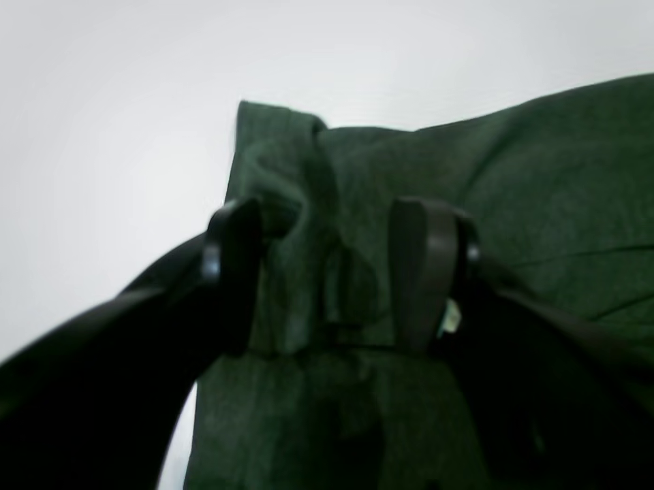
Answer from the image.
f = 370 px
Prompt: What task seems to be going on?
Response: Handling or folding a piece of cloth

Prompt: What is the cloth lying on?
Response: A pale, plain surface

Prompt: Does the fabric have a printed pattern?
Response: No, it looks plain, with only creases, folds and seam-like lines.

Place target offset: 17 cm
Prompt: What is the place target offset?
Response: 17 cm

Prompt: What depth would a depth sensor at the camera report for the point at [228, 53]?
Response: 16.5 centimeters

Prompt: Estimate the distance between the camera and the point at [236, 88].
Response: 16.4 centimeters

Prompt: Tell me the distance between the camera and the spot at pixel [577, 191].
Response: 14.6 centimeters

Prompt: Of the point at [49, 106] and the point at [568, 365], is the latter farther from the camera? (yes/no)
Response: no

